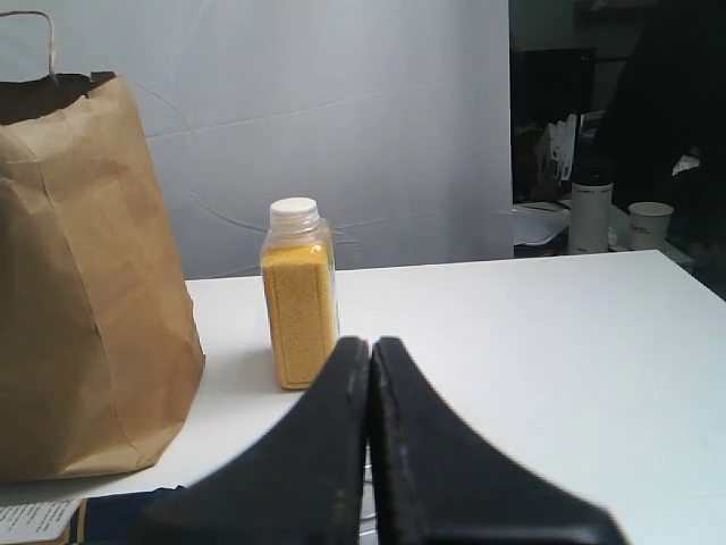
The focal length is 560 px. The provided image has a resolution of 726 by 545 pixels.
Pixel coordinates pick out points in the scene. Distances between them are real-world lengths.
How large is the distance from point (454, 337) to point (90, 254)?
0.341m

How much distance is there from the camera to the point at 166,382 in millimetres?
423

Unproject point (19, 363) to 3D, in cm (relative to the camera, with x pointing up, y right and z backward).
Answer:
(-6.9, -20.6, -34.0)

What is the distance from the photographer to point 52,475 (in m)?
0.377

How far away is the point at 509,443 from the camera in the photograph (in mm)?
417

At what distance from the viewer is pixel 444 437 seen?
7.6 cm

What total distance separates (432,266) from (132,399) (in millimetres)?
413

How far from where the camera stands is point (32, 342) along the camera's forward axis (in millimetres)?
337

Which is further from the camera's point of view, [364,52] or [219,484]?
[364,52]

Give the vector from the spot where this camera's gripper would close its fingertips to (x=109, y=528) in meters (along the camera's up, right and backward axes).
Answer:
(-0.136, -0.155, -0.224)

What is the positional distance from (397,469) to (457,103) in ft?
2.826

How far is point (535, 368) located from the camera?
49.8 cm

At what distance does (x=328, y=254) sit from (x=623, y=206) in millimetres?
993

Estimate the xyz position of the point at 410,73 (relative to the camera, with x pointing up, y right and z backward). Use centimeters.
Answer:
(26.9, 7.4, -85.8)

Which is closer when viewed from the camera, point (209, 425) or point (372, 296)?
point (209, 425)

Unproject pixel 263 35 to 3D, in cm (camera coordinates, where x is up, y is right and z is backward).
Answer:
(31.5, -14.5, -83.0)

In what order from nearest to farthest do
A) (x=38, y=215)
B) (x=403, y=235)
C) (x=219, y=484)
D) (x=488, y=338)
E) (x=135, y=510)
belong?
(x=219, y=484), (x=38, y=215), (x=135, y=510), (x=488, y=338), (x=403, y=235)

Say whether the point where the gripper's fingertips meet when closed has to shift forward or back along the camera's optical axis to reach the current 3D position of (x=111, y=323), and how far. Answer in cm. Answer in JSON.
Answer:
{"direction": "forward", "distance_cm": 24.6}

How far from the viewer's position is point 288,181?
915 mm

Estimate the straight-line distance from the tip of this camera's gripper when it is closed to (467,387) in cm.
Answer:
37.9

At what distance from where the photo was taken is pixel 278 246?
0.459m

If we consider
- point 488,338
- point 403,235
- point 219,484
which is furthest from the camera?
point 403,235

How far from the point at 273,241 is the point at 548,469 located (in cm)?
26.8

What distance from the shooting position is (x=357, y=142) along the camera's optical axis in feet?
2.941

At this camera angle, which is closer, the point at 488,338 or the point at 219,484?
the point at 219,484

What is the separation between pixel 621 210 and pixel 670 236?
0.407ft

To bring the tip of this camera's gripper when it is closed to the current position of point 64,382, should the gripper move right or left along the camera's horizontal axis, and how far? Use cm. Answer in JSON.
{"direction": "left", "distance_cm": 18.8}
